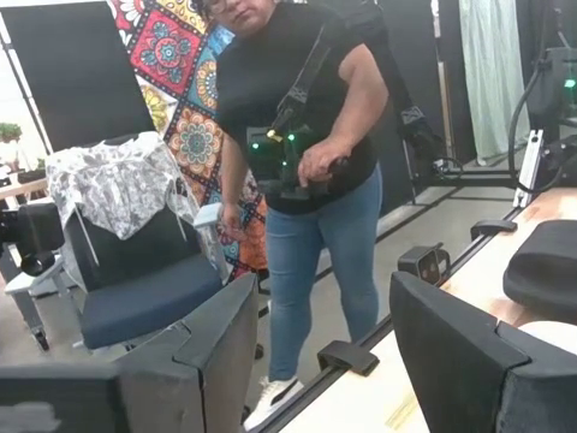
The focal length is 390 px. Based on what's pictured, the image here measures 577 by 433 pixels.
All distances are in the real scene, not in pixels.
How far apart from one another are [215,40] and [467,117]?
2.492 m

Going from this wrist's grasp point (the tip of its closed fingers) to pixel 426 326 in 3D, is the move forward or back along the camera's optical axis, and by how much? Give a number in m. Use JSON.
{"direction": "back", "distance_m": 0.025}

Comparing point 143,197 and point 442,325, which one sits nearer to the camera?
point 442,325

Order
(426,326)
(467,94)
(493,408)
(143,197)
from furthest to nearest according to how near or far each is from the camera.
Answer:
1. (467,94)
2. (143,197)
3. (426,326)
4. (493,408)

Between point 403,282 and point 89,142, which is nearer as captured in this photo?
point 403,282

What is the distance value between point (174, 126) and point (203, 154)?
209mm

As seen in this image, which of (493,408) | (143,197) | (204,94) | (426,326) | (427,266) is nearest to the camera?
(493,408)

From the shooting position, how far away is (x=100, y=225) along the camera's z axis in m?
1.578

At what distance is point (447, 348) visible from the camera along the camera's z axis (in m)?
0.076

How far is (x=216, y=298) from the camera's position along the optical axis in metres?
0.086

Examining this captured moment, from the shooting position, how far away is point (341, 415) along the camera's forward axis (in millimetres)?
327

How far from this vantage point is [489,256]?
52.6cm

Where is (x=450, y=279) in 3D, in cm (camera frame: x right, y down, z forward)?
(20.5, 8.0, 49.1)

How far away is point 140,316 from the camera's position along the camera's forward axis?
53.65 inches

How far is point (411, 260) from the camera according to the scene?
1.493 ft

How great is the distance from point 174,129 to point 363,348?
73.42 inches

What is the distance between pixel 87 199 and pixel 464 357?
1702 mm

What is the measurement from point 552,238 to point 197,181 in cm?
191.1

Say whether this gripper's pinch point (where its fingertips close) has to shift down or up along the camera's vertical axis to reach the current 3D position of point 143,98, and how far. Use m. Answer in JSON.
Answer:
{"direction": "up", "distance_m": 0.617}

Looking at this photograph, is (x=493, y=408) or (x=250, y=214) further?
(x=250, y=214)

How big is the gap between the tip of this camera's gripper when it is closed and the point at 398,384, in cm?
28.3

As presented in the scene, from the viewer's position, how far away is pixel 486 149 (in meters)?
3.588

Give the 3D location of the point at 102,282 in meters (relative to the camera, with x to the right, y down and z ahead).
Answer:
(-0.765, 0.270, 1.599)

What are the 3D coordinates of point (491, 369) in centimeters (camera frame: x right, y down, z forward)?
(3.3, 2.5, 6.2)

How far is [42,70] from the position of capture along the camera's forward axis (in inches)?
70.89

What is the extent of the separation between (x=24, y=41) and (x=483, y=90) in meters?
3.402

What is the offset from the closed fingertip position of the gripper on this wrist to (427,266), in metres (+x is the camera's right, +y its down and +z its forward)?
(0.154, 0.040, 0.351)
